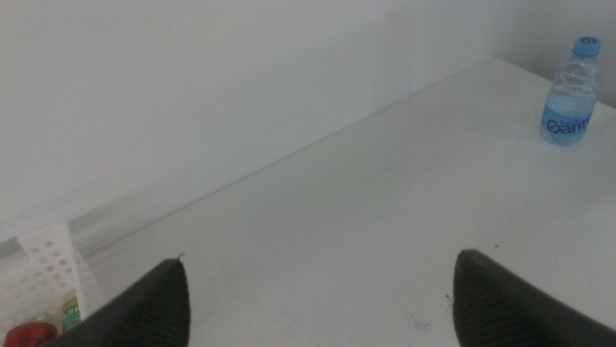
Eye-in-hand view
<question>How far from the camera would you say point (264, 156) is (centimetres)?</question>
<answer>73.0</answer>
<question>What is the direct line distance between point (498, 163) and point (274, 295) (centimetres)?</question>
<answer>38.6</answer>
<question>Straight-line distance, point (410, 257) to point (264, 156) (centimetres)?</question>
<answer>30.0</answer>
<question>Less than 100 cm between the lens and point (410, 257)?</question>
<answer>Yes.</answer>
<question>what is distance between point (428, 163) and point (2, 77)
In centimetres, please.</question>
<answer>56.9</answer>
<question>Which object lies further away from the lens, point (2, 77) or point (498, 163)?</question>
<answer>point (498, 163)</answer>
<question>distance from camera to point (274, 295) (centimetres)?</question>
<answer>55.6</answer>
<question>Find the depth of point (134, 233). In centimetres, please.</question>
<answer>67.7</answer>
